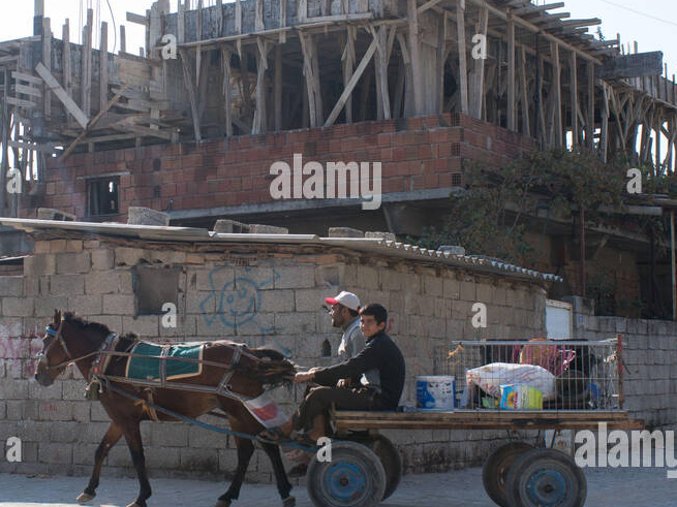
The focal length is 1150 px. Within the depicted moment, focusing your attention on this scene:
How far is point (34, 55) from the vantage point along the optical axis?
2335 centimetres

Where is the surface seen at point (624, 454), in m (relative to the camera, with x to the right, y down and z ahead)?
(4.08, 2.87, 16.48)

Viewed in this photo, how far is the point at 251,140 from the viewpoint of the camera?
21788mm

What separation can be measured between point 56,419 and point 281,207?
884 cm

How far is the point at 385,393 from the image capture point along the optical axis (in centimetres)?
947

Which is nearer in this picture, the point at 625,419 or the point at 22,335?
the point at 625,419

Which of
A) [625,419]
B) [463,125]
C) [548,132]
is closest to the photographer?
[625,419]

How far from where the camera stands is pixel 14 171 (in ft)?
80.7

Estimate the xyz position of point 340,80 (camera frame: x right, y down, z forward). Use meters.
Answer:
(0.05, -3.98, 26.24)

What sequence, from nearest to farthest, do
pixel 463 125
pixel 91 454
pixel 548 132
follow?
pixel 91 454 < pixel 463 125 < pixel 548 132

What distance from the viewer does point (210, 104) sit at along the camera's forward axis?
24.3m

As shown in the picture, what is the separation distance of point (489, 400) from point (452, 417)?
388 mm

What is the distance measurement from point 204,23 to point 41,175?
16.5ft

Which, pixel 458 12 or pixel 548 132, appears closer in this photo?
pixel 458 12

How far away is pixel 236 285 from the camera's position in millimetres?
12630

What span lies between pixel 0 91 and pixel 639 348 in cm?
1542

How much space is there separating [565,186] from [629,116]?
9094 millimetres

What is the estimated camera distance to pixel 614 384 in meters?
10.4

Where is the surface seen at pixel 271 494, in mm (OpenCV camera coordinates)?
(-670, 2395, 11465)

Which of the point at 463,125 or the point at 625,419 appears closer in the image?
the point at 625,419

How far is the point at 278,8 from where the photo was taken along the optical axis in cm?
2201

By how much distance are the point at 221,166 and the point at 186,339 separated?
979 cm

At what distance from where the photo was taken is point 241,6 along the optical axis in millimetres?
22419
